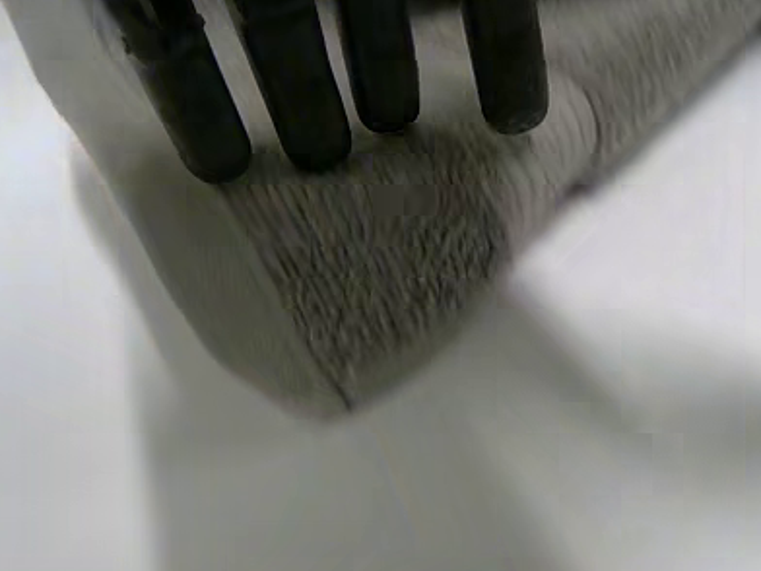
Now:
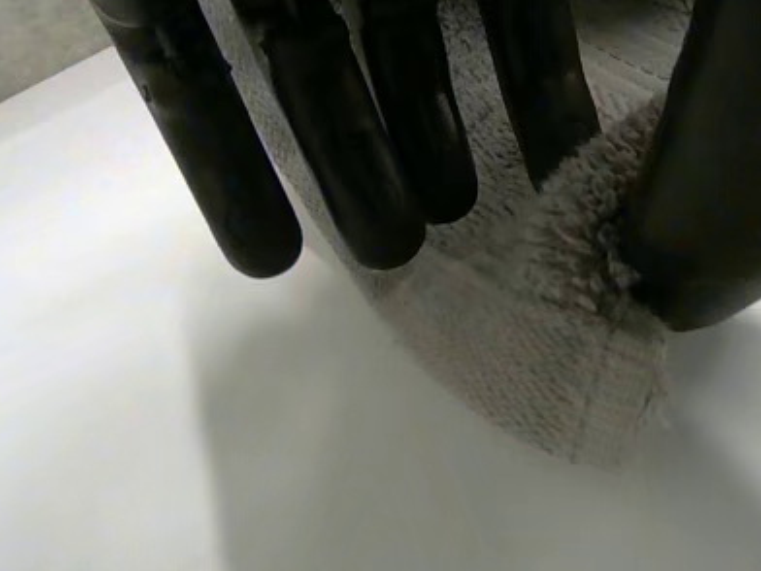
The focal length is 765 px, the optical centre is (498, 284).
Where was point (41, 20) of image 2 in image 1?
out of view
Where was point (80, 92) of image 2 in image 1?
out of view
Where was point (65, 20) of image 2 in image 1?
out of view
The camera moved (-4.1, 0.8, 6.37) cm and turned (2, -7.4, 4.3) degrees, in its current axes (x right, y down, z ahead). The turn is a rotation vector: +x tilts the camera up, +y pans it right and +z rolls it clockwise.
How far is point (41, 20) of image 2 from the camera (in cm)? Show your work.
In image 1: out of view, so can't triangulate
Depth by eye ≈ 54.0 cm
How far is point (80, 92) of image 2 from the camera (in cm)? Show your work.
In image 1: out of view, so can't triangulate
Depth by eye ≈ 48.8 cm
